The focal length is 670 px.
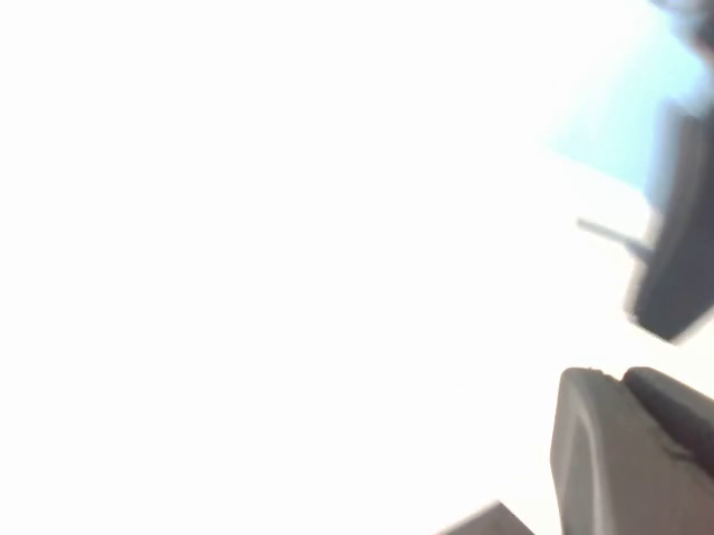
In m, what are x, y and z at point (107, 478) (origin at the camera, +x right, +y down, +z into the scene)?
(-0.165, 0.137, 0.459)

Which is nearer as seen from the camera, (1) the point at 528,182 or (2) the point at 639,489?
(2) the point at 639,489

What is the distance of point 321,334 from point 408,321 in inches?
3.18

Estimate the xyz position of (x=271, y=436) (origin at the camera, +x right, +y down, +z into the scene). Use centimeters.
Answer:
(-5.9, 11.8, 49.5)

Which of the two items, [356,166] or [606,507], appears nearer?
[606,507]

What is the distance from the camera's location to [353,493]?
0.45 m

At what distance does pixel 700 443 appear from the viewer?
3.40 inches

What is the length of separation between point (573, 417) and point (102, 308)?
23.51 inches

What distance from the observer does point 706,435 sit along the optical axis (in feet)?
0.29

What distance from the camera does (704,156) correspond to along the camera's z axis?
0.23m

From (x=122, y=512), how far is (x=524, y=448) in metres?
0.28

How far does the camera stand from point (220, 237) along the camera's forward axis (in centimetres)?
70.8

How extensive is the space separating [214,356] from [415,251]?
0.838 feet

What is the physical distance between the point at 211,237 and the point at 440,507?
381 millimetres

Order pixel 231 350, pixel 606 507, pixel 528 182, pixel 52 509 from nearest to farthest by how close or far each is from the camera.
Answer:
pixel 606 507 → pixel 52 509 → pixel 231 350 → pixel 528 182

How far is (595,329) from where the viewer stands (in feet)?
1.97

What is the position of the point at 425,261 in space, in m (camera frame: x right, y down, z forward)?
(0.076, -0.016, 0.704)

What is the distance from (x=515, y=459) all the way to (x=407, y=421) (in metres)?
0.08

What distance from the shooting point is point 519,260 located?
701 millimetres

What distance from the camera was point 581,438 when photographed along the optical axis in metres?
0.10

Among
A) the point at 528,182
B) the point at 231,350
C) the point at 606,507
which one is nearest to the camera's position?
the point at 606,507

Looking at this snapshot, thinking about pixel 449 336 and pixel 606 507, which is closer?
pixel 606 507

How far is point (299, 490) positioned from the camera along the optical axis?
45.5 cm
